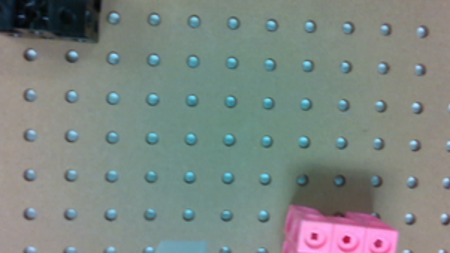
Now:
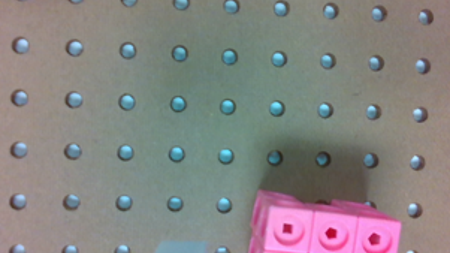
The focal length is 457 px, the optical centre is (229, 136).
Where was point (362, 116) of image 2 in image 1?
[370, 147]
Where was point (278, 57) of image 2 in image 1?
[305, 102]
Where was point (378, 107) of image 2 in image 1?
[383, 139]
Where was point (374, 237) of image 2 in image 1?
[378, 242]
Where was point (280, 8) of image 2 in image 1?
[306, 64]
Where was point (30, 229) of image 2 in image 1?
[119, 234]
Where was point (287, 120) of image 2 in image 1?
[312, 151]
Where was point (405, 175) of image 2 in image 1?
[403, 192]
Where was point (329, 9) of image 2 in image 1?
[344, 65]
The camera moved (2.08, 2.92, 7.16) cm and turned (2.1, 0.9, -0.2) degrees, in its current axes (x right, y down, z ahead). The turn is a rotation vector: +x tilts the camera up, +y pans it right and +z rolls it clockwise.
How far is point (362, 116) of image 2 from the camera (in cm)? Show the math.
In image 1: (370, 147)
Lens distortion: small
Corrected for the turn = (370, 147) rotated by (-2.1, -0.9, 0.2) degrees = (362, 164)
Disparity in y = 164 − 116 = 48 px
Pixels from centre = 164 − 136 = 28 px
Depth = (focal length × move down − pixels from centre × move ahead) ÷ disparity = (457 × 2.92 − 28 × 7.16) ÷ 48 = (1334.44 − 200.48) ÷ 48 = 1133.96 ÷ 48 = 23.6 cm
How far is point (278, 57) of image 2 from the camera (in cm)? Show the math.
In image 1: (305, 102)
Lens distortion: small
Corrected for the turn = (305, 102) rotated by (-2.1, -0.9, 0.2) degrees = (298, 119)
Disparity in y = 119 − 57 = 62 px
Pixels from centre = 119 − 136 = -17 px
Depth = (focal length × move down − pixels from centre × move ahead) ÷ disparity = (457 × 2.92 − (-17) × 7.16) ÷ 62 = (1334.44 − (-121.72)) ÷ 62 = 1456.16 ÷ 62 = 23.5 cm
